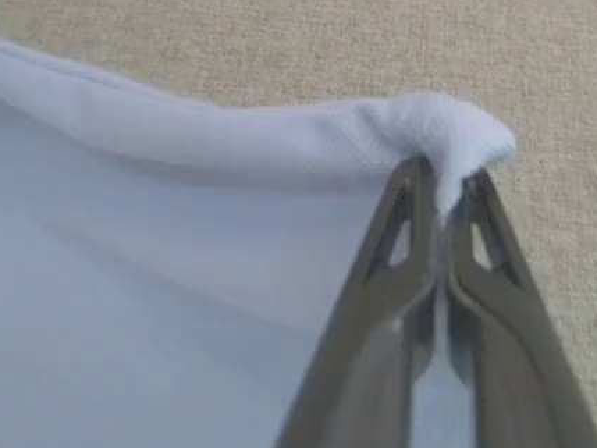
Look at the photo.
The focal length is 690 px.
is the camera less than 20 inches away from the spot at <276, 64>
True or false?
true
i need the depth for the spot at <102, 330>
Roughly 7.0 inches.
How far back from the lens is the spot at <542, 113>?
Depth: 7.6 inches.
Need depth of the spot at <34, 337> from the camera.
7.1 inches or so.
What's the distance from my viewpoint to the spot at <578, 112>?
Approximately 7.6 inches.
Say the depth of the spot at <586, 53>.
Roughly 7.9 inches.
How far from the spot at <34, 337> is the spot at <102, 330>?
I get 0.6 inches.
